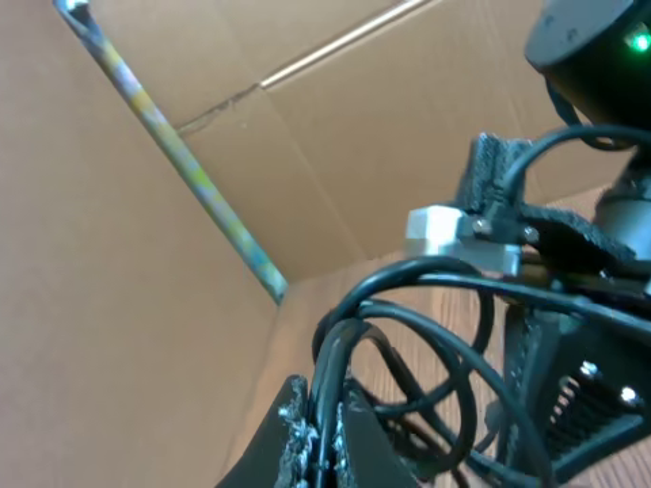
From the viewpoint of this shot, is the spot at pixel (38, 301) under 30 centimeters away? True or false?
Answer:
False
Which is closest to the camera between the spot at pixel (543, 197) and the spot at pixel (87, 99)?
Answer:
The spot at pixel (87, 99)
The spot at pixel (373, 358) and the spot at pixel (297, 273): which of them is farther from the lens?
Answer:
The spot at pixel (297, 273)
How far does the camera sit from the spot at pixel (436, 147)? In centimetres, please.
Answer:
80.8 centimeters
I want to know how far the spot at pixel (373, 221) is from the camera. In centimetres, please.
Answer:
93.0 centimeters
